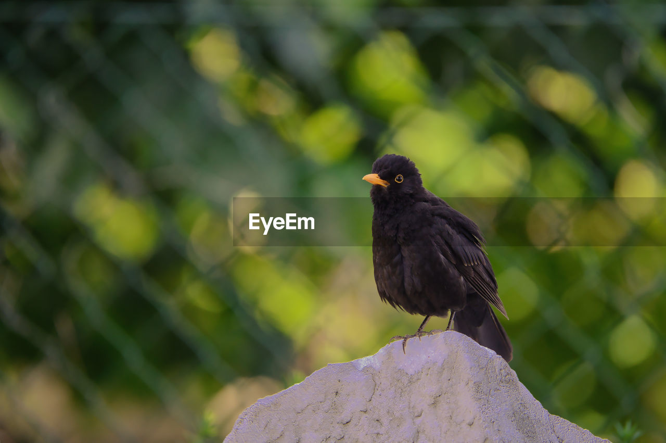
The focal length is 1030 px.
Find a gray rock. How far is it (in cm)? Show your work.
Position in the image: (408, 400)
Endpoints: (238, 419), (605, 440)
Apparent size = √((605 - 238)² + (440 - 419)²) = 368 px
Physical size ≈ 36.0 cm
Distance = focal length × physical size / apparent size = 1030 × 36.0 / 368 = 100.8 cm
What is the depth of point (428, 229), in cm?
115.3
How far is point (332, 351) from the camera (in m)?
1.503
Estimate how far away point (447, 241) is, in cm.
115.5
